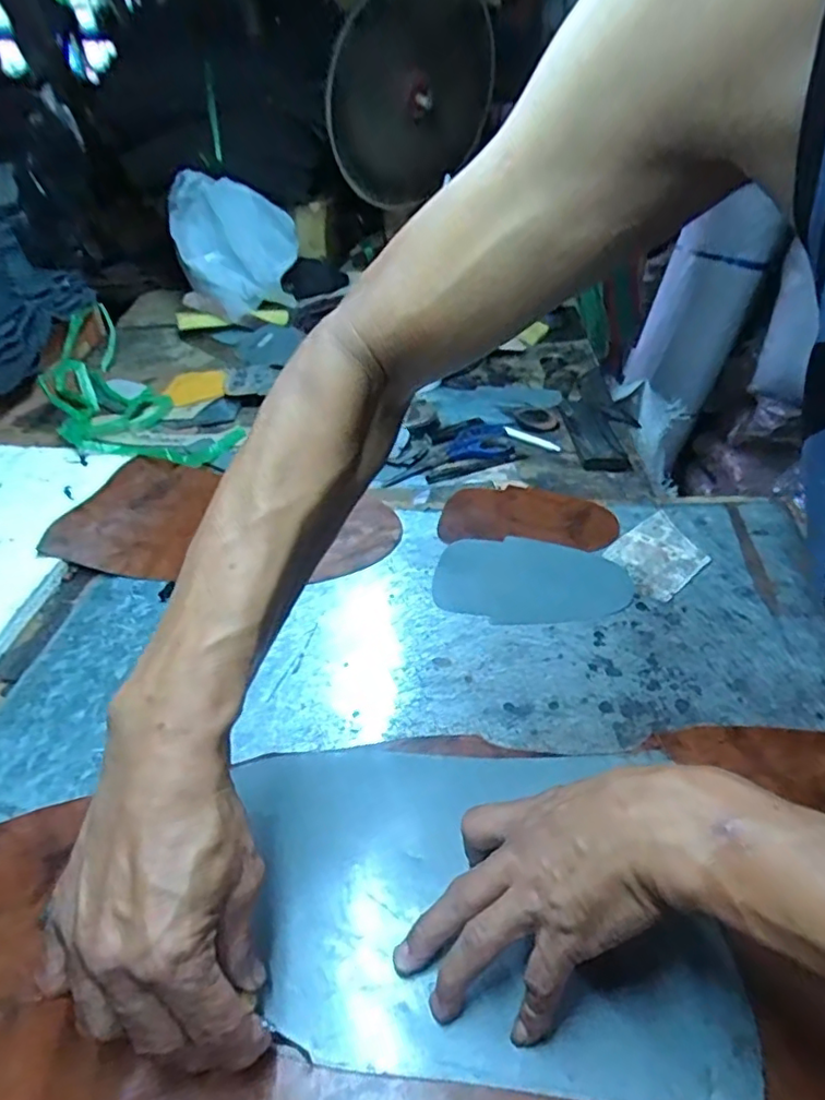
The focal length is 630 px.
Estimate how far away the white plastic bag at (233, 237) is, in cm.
112.0
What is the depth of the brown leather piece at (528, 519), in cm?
61.5
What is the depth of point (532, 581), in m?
0.543
